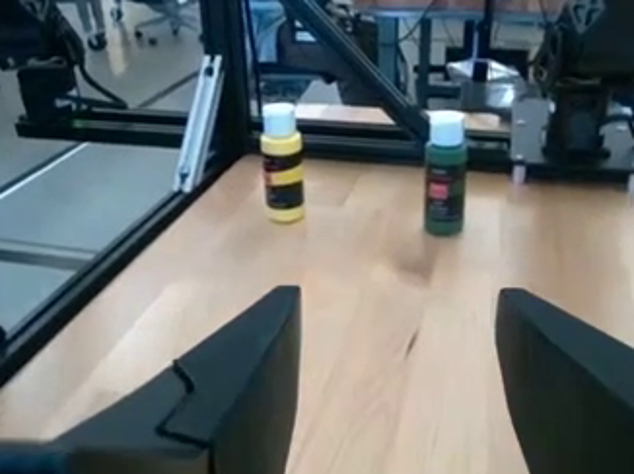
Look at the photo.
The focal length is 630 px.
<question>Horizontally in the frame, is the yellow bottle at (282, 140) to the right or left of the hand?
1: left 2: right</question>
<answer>1: left</answer>
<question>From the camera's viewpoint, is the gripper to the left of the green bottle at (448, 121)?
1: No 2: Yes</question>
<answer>2: Yes</answer>
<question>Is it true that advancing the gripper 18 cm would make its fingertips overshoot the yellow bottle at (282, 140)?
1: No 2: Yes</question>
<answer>1: No</answer>
